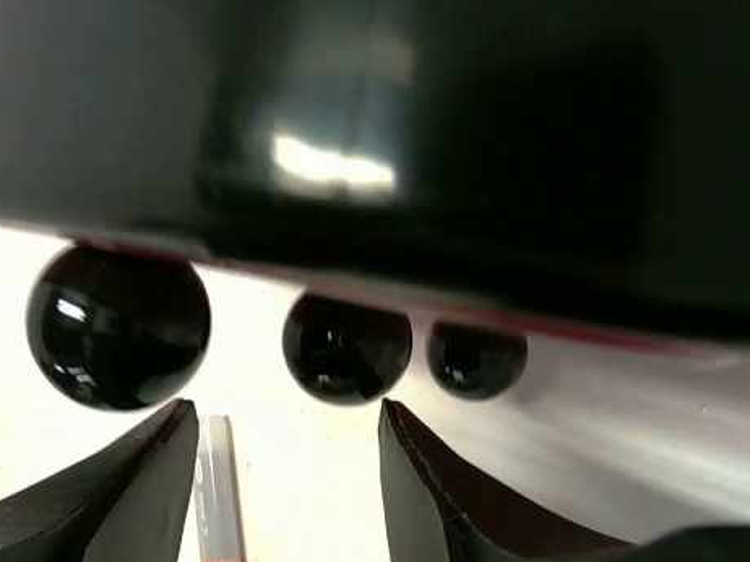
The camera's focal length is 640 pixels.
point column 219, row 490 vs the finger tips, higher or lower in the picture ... lower
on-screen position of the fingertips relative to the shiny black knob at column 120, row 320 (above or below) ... below
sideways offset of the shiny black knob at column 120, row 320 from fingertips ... left: 0.024 meters
